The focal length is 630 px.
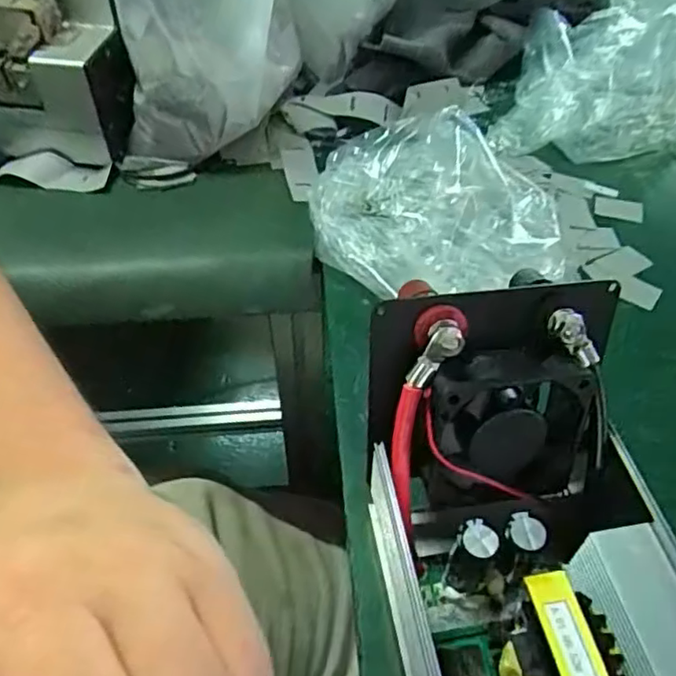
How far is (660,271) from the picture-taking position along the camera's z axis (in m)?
0.407

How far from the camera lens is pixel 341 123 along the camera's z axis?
499 mm

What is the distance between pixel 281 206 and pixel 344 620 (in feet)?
1.049

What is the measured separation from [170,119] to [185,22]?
6.2 cm

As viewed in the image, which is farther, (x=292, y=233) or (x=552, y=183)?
(x=552, y=183)

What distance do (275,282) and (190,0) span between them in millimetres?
192

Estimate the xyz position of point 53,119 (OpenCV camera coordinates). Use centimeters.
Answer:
(-19.9, -15.2, 44.3)

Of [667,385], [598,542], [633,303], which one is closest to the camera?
[598,542]

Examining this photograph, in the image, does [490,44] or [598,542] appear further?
[490,44]

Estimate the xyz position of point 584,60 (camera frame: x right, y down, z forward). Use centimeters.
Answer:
(19.6, -22.1, 50.9)

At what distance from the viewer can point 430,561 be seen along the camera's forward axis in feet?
0.882

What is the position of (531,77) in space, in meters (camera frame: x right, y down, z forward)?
(0.161, -0.216, 0.530)

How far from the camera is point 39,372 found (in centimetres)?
23.2

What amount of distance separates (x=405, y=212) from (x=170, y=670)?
0.350 meters

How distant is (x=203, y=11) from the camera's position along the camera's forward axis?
0.418m

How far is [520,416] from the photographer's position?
0.767 feet

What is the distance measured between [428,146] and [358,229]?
75 mm

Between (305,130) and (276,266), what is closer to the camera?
(276,266)

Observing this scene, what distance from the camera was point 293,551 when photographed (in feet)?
1.591

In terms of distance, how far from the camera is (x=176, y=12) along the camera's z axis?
415 millimetres

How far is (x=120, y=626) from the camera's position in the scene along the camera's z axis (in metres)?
0.130

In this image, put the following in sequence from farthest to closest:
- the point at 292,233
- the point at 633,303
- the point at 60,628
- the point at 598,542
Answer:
the point at 292,233 > the point at 633,303 > the point at 598,542 > the point at 60,628

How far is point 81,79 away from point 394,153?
0.703ft
